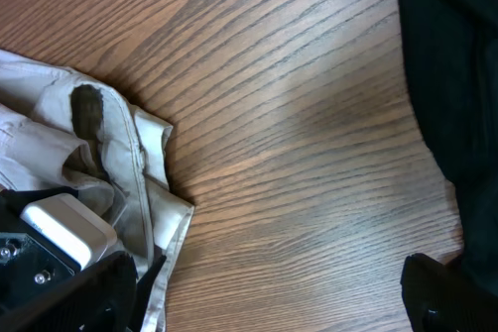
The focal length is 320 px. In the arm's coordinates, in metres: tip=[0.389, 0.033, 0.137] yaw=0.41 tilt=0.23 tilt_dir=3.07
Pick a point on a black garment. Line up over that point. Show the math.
Black garment: pixel (494, 28)
Where the gripper would land: (311, 138)
Offset right in the picture: about 0.089 m
Offset up in the picture: about 0.072 m
Picture right, in the arm's axes = (cos(yaw), sin(yaw)) = (cos(0.41), sin(0.41)) = (0.917, 0.399)
Picture up, in the arm's axes = (-sin(yaw), cos(yaw)) = (-0.399, 0.917)
Move = offset right * picture right + offset up * picture up = 0.089 * (0.917, 0.399) + 0.072 * (-0.399, 0.917) = (0.053, 0.102) m
Target = tip + move = (0.389, 0.033) + (0.053, 0.102) = (0.442, 0.135) m
Distance to move = sqrt(0.053^2 + 0.102^2) = 0.115 m
Lined up before moving (within 0.02 m)? 0.115 >= 0.02, so no
